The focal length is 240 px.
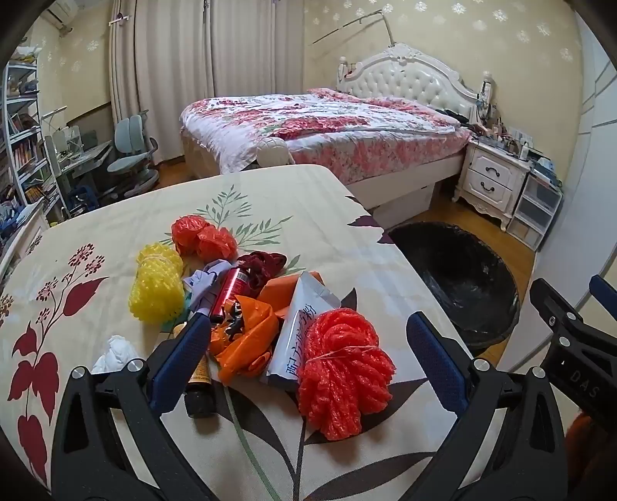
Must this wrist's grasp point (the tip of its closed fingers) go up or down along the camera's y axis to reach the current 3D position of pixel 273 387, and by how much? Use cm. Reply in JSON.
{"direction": "down", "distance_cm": 6.1}

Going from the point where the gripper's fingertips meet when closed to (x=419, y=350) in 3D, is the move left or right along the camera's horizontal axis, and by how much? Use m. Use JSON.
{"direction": "right", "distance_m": 0.050}

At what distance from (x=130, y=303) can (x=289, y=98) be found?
2354 mm

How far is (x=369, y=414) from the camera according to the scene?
128mm

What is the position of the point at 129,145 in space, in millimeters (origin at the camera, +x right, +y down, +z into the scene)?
(-1826, -1049, 1729)

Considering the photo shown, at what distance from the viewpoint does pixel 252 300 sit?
0.158 m

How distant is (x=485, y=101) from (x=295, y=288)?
2250mm

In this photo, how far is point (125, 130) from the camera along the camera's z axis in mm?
1618

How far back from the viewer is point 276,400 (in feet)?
0.444

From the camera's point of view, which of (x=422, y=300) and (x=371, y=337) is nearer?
(x=371, y=337)

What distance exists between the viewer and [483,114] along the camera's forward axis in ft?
4.514

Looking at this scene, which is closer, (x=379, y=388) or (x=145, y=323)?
(x=379, y=388)

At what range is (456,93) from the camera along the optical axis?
1.491 metres

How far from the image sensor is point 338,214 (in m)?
0.311

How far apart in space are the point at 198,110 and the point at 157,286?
5.981 feet

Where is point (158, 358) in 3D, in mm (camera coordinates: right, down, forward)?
(-55, 40, 67)

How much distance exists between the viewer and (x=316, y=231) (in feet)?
0.923

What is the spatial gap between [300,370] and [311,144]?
703 mm

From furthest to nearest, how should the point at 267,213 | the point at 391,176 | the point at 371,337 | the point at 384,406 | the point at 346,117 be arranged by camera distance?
the point at 391,176, the point at 346,117, the point at 267,213, the point at 371,337, the point at 384,406

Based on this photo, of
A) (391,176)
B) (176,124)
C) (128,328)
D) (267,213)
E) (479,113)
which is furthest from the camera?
(176,124)

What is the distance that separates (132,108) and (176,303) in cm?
285.1

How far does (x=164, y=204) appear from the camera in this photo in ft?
1.113

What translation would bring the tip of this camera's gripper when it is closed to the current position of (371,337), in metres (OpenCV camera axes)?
(0.038, 0.019, 0.004)

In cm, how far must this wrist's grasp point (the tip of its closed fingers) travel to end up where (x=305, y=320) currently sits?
2.9

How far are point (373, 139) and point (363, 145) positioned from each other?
0.212ft

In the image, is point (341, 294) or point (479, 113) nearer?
point (341, 294)

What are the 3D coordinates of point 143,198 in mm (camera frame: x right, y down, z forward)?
(-316, -96, 367)
